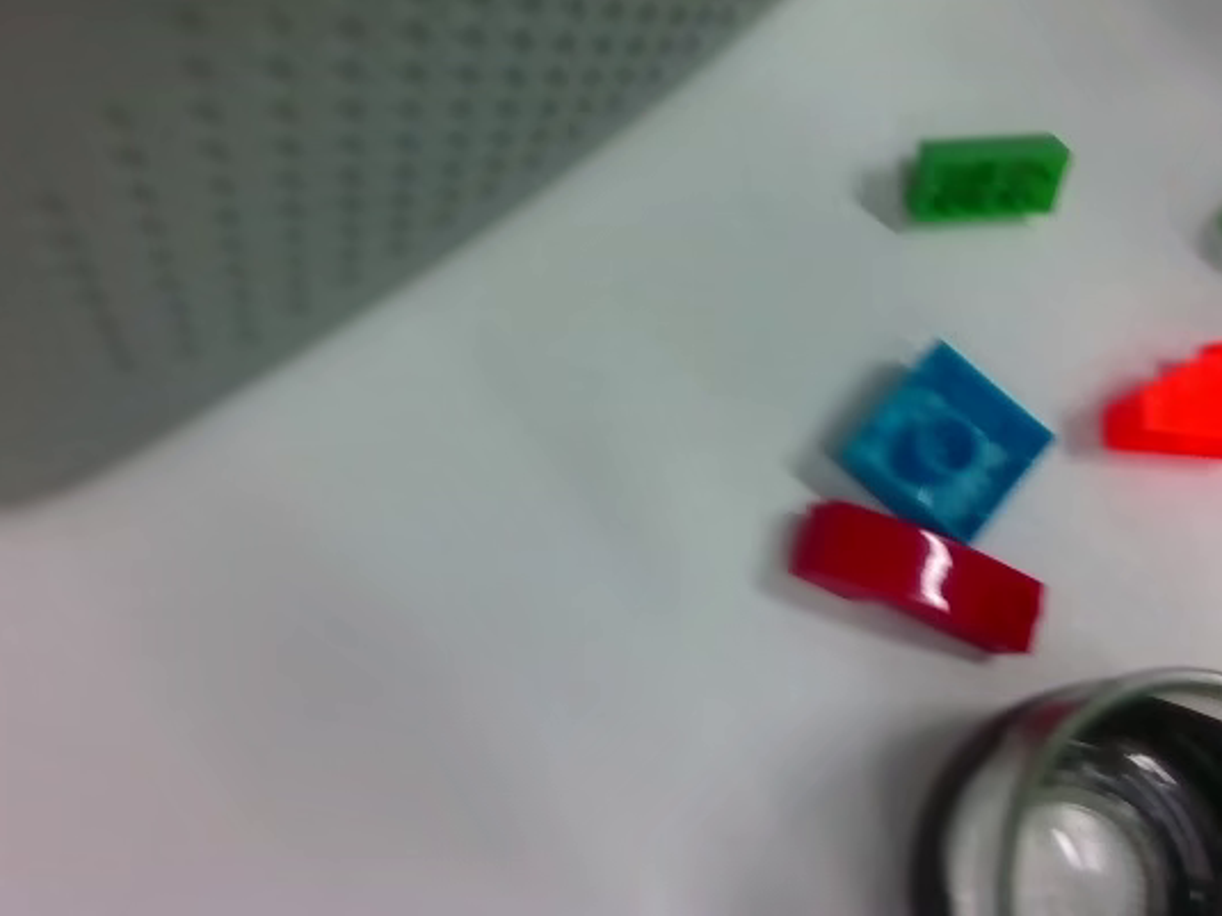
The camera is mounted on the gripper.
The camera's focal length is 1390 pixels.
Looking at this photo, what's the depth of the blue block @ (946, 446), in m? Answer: The blue block @ (946, 446) sits about 0.288 m away.
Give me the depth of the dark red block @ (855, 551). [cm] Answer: Roughly 27.6 cm.
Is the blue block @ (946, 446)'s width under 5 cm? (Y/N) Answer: Y
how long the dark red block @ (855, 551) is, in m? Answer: My estimate is 0.050 m.
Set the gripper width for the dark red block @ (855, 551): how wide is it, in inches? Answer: 0.6 in or so.
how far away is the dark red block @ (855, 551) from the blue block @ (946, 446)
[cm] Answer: I'd say 3.1 cm.
